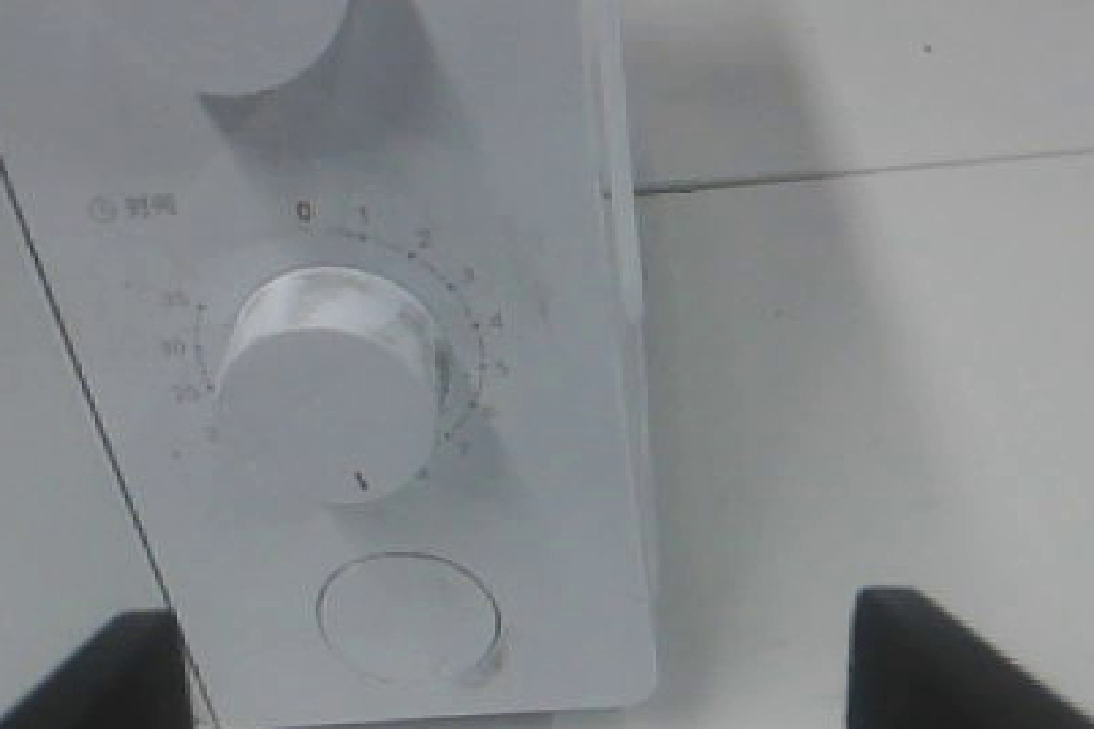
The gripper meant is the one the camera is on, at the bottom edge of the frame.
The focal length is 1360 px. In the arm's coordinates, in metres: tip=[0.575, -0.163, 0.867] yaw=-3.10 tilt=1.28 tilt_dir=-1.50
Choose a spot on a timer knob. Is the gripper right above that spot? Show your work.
Timer knob: pixel (327, 382)
Spot straight below the gripper: below the image
Offset right in the image ~ -0.027 m
Offset up in the image ~ 0.086 m
Image right, in the arm's axes = (cos(yaw), sin(yaw)) = (cos(-3.10), sin(-3.10)) = (-0.999, -0.042)
Image up, in the arm's axes = (-sin(yaw), cos(yaw)) = (0.042, -0.999)
Move = offset right * image right + offset up * image up = -0.027 * (-0.999, -0.042) + 0.086 * (0.042, -0.999) = (0.031, -0.085) m
Goal = tip + move = (0.575, -0.163) + (0.031, -0.085) = (0.606, -0.248) m
Length of the move = sqrt(0.031**2 + (-0.085)**2) = 0.090 m
Lined up (within 0.02 m)? 0.090 >= 0.02, so no
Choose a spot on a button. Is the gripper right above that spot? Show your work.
Button: pixel (412, 624)
Spot straight below the gripper: below the image
Offset right in the image ~ -0.022 m
Offset up in the image ~ 0.095 m
Image right, in the arm's axes = (cos(yaw), sin(yaw)) = (cos(-3.10), sin(-3.10)) = (-0.999, -0.042)
Image up, in the arm's axes = (-sin(yaw), cos(yaw)) = (0.042, -0.999)
Move = offset right * image right + offset up * image up = -0.022 * (-0.999, -0.042) + 0.095 * (0.042, -0.999) = (0.026, -0.094) m
Goal = tip + move = (0.575, -0.163) + (0.026, -0.094) = (0.601, -0.257) m
Length of the move = sqrt(0.026**2 + (-0.094)**2) = 0.098 m
Lined up (within 0.02 m)? 0.098 >= 0.02, so no
